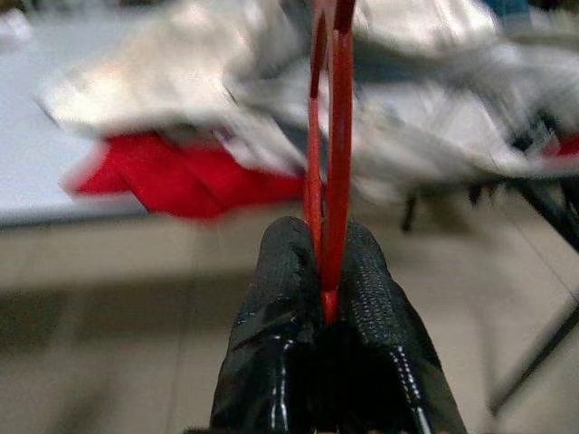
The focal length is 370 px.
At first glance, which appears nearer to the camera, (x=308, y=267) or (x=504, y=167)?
(x=308, y=267)

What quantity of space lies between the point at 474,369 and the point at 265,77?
88.5 cm

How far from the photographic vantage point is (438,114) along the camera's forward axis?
0.305 meters

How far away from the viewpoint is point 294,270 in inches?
2.52

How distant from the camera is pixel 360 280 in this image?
6.4 centimetres

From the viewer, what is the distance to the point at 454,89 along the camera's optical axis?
318mm

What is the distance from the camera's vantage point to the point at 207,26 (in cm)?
42.2

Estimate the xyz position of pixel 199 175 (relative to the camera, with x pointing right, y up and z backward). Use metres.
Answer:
(-0.067, 0.029, -0.276)

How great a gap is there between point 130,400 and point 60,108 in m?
0.736

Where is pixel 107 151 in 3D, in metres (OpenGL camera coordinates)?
(-0.161, 0.056, -0.327)

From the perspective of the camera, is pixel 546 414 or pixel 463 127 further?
pixel 546 414

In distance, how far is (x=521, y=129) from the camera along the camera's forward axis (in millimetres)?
304

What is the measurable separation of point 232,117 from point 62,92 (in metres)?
0.283

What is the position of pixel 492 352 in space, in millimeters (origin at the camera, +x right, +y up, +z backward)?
(507, -343, -903)

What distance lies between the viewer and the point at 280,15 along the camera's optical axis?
26.7 centimetres

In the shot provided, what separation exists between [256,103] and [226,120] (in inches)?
1.09

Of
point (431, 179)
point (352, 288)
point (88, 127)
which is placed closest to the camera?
point (352, 288)

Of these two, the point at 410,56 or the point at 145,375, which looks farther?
the point at 145,375

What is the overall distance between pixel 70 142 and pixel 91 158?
4.6cm

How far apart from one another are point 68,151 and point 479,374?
95.2cm

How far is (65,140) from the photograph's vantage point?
13.83 inches

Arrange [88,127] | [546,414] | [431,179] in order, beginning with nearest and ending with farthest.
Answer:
[431,179]
[88,127]
[546,414]

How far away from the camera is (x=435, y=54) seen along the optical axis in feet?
0.960
